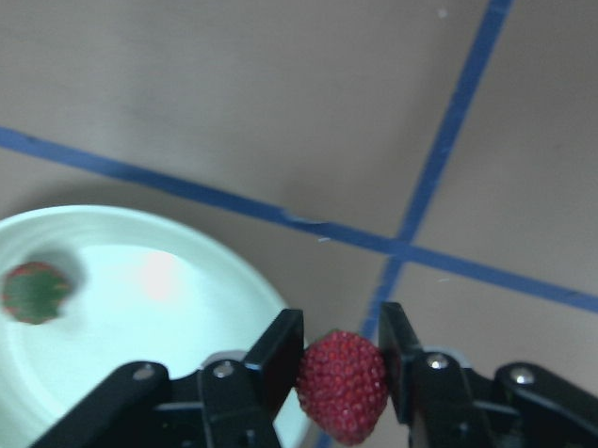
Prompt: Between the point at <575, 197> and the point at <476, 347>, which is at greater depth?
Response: the point at <476, 347>

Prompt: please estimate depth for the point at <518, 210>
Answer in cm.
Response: 21.4 centimetres

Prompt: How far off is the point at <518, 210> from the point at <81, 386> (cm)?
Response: 25.5 centimetres

